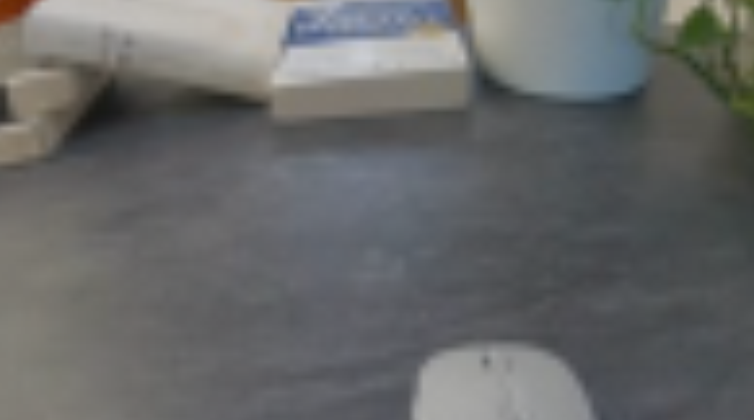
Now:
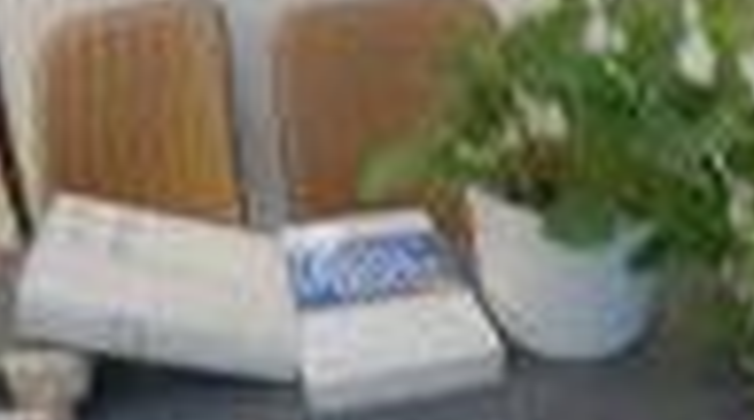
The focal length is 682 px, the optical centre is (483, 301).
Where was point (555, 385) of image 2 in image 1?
[526, 114]
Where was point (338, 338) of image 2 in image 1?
[311, 59]
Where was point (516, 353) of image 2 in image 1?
[494, 88]
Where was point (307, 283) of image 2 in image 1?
[303, 27]
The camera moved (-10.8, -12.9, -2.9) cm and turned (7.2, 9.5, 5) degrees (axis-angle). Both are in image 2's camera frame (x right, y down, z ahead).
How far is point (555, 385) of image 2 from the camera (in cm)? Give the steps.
In image 1: (526, 114)
Lens distortion: small
With the camera's turn undone = (526, 114) rotated by (-7.2, -9.5, -5) degrees = (400, 205)
Disparity in y = 205 − 385 = -180 px
Pixels from centre = 205 − 301 = -96 px
Depth = (focal length × move down − pixels from centre × move ahead) ÷ disparity = (682 × (-12.9) − (-96) × (-2.9)) ÷ (-180) = (-8797.8 − 278.4) ÷ (-180) = -9076.2 ÷ (-180) = 50.4 cm
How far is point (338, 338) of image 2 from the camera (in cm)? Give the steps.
In image 1: (311, 59)
Lens distortion: too large to triangulate
Estimated depth ≈ 48.2 cm
